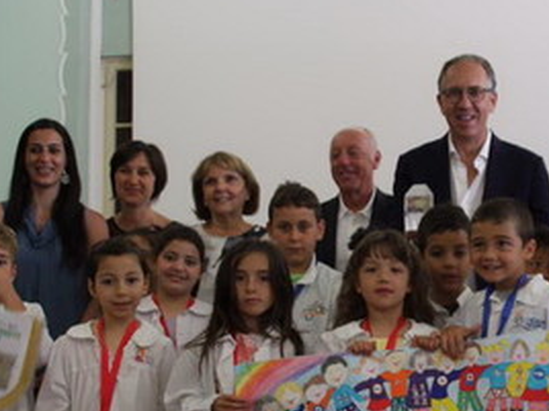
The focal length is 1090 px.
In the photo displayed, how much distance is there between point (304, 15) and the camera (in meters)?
6.78

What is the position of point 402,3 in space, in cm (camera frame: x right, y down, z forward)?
(78, -124, 662)

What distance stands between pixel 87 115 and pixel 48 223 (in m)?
3.22

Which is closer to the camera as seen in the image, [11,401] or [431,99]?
[11,401]

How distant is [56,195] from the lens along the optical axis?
400 centimetres

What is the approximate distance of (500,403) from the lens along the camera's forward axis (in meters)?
2.66

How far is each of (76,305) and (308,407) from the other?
136 centimetres

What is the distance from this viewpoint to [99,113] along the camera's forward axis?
7229 millimetres

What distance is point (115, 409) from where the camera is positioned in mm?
3038

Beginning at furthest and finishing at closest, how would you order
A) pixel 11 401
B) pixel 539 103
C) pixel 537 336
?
pixel 539 103
pixel 11 401
pixel 537 336

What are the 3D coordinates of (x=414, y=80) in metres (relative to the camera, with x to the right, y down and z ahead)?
(0.85, -0.76, 6.58)

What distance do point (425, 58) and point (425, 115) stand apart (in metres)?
0.35

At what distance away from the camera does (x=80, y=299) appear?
3.86 m

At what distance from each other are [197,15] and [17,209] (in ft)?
10.8

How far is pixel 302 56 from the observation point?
6767 mm

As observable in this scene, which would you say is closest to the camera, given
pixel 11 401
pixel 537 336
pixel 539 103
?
pixel 537 336

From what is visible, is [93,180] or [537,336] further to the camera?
[93,180]

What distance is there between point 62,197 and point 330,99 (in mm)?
2987

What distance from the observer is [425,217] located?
10.1 feet

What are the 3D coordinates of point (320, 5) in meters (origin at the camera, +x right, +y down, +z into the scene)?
(0.29, -1.23, 6.76)

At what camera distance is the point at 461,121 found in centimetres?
345

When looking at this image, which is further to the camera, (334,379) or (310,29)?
(310,29)

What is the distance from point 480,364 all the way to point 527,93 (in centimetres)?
396
